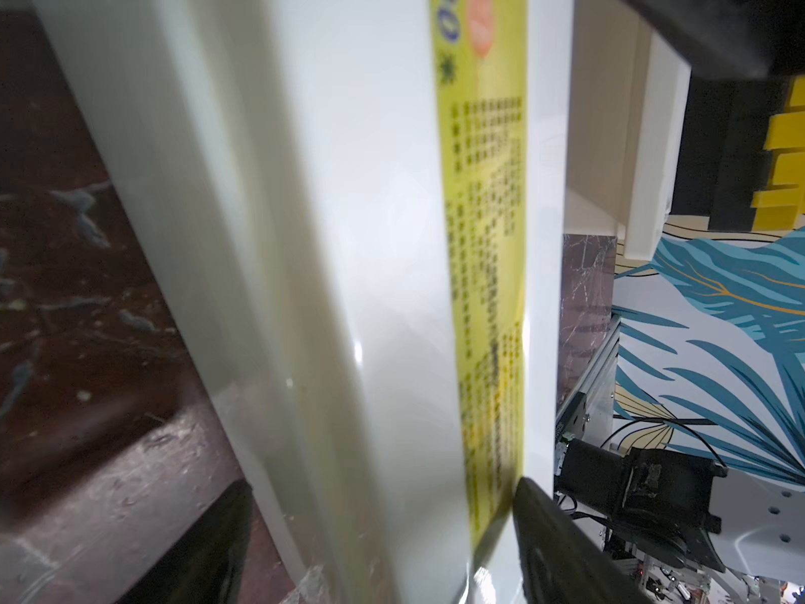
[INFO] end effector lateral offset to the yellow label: 1.6 centimeters right
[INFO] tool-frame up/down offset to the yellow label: 10.0 centimeters up
